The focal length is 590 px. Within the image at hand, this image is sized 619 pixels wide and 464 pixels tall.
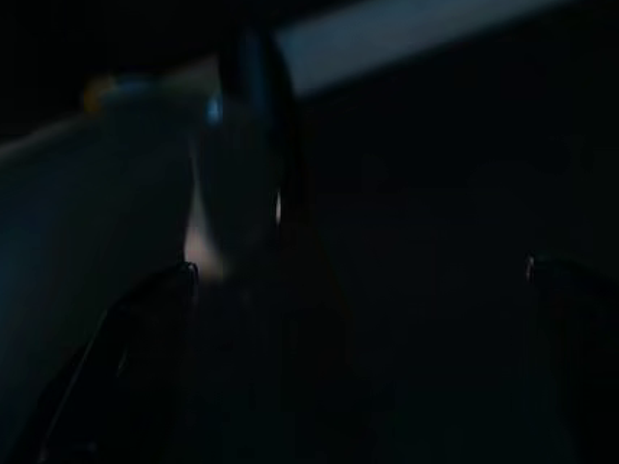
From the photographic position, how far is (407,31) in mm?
500

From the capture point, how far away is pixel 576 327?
0.09 m

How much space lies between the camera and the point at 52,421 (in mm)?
73

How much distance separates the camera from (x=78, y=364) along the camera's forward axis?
8.2 cm

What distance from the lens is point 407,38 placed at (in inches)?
19.74

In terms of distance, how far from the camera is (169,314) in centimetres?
9.9

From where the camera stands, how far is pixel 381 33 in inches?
19.79
